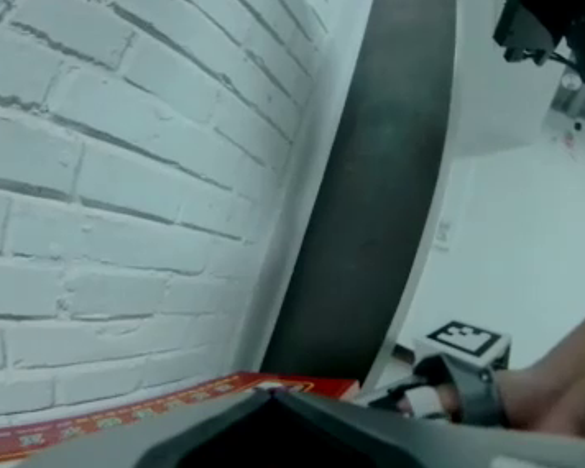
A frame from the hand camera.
depth from camera for the point at (352, 330)
In mm, please. -> 389 millimeters
Is it the point at (107, 329) or the point at (442, 309) that's closer to the camera? -> the point at (107, 329)
Along the viewing direction, how far away is the point at (273, 260)? In mm, please. -> 437 millimeters
From the camera, how far is the point at (127, 132)? In mm, please. -> 211 millimeters
closer one? the point at (447, 248) / the point at (324, 197) -> the point at (324, 197)
Measure the straight-line distance from the point at (442, 309) to the point at (447, 248). In mm, please. -> 601 millimeters
In three-dimensional space, how far apart are the point at (273, 260) and the point at (324, 197)? In mm, please. -> 148 millimeters
